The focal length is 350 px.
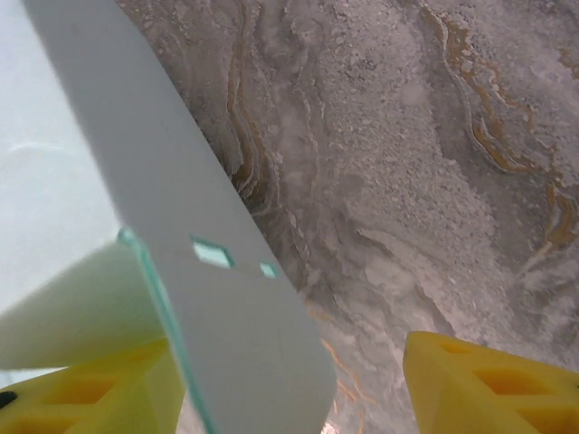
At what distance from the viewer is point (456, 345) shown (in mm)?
81

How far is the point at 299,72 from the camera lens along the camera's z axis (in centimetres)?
18.7

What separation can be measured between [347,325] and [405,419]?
0.177 feet

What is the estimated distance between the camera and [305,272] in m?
0.18

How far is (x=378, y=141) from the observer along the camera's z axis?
180mm

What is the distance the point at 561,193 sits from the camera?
166 millimetres

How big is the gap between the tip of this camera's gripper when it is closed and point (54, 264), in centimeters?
6.3

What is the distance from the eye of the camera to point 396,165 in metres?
0.18

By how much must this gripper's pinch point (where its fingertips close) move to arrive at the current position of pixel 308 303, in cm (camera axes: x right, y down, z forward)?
(0.8, 0.9, 8.9)

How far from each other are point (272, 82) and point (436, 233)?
11.6 centimetres

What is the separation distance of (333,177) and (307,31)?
8.0cm

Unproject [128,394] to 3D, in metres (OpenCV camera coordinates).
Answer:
(-0.030, 0.033, 0.064)

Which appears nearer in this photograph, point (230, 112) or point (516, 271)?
point (516, 271)

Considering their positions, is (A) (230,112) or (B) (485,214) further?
(A) (230,112)

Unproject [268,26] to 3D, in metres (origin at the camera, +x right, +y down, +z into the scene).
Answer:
(-0.012, -0.104, 0.191)

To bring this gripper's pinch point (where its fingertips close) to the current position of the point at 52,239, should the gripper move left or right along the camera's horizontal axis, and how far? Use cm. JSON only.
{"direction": "left", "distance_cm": 3.6}

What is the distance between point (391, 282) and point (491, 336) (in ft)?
0.18

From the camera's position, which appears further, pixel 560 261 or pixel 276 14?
pixel 276 14

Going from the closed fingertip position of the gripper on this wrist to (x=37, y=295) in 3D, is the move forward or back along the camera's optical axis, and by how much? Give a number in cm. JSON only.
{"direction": "back", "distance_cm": 4.2}

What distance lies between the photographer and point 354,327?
180 mm

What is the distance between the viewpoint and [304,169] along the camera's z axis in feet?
0.61

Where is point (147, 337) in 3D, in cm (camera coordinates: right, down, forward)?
(-3.3, 2.8, 8.1)

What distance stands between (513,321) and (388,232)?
0.237 ft

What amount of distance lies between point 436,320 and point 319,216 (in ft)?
0.25

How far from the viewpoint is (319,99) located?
0.18m
